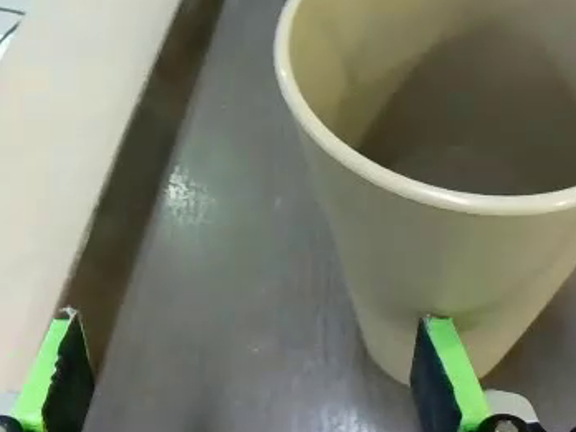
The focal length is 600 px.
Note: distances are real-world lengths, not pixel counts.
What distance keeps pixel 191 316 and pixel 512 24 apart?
0.19 metres

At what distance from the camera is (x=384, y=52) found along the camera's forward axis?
16.6 cm

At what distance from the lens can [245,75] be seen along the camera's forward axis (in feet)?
1.15

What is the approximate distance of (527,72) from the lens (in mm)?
166

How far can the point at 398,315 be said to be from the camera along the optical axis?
5.85 inches

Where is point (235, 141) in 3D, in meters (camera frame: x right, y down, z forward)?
(-0.028, -0.040, 0.323)

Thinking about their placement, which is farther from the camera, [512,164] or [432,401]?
[512,164]

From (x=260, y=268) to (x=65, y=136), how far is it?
0.16m

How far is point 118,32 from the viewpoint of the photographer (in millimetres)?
400

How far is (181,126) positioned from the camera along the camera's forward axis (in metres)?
0.34

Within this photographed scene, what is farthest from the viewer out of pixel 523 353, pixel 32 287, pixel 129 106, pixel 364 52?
pixel 129 106

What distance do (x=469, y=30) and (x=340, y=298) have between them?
0.14 m

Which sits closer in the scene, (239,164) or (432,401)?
(432,401)

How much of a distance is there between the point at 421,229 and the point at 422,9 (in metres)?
0.08

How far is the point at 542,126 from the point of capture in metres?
0.18

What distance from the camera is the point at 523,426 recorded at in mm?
97

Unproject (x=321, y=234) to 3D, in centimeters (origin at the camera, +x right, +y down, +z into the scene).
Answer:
(1.6, 0.9, 28.4)
